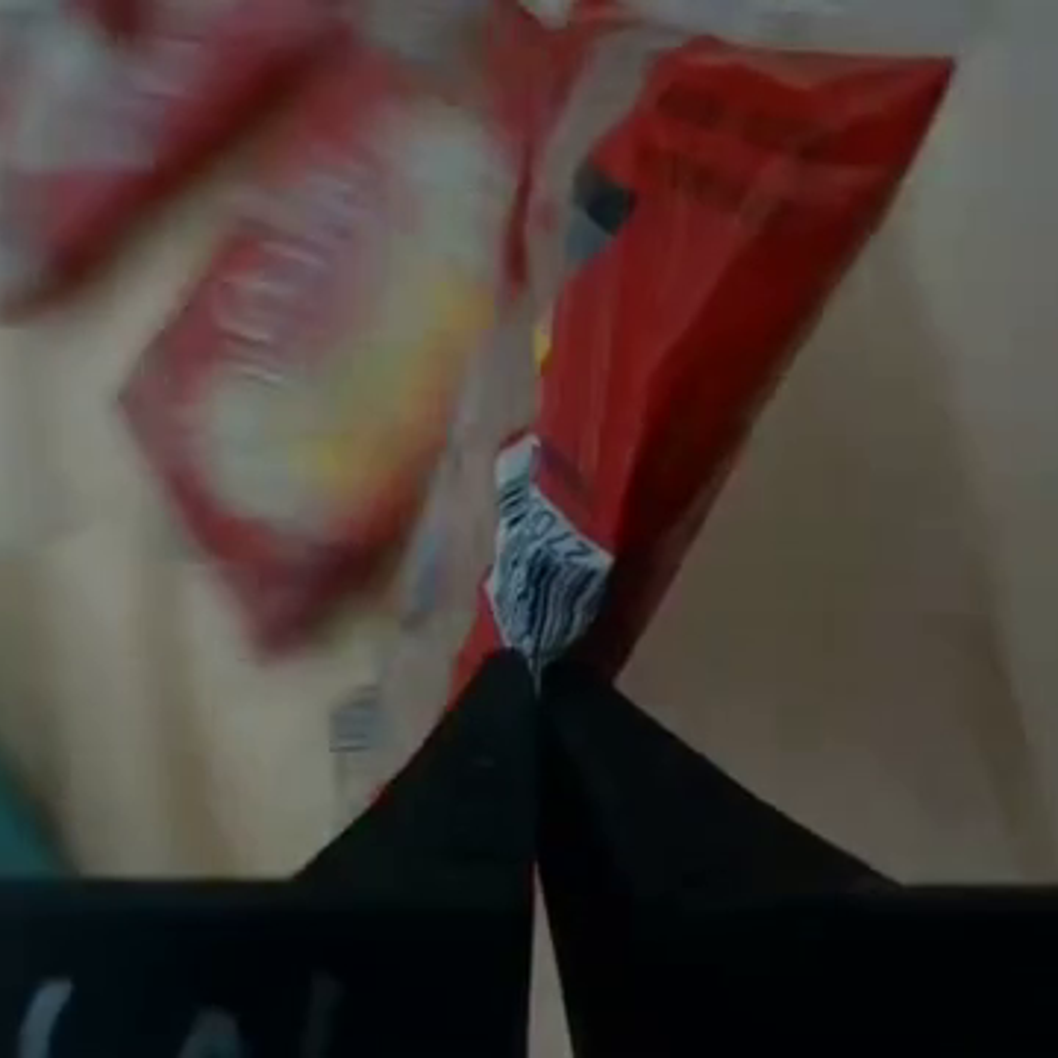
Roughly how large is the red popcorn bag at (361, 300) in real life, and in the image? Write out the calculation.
True size: about 14.4 cm
Endpoints: (209, 553), (479, 104)
Size in the image = sqrt((479 - 209)^2 + (553 - 104)^2) = 524 px
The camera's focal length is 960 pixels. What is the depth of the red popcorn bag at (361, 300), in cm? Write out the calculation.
Distance = focal length * true size / size in the image = 960 * 14.4 / 524 = 26.4 cm
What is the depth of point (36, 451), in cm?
33.1
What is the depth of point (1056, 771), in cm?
17.3
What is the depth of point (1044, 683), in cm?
17.5
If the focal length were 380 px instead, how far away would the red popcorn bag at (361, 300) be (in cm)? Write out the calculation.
Distance = focal length * true size / size in the image = 380 * 14.4 / 524 = 10.4 cm
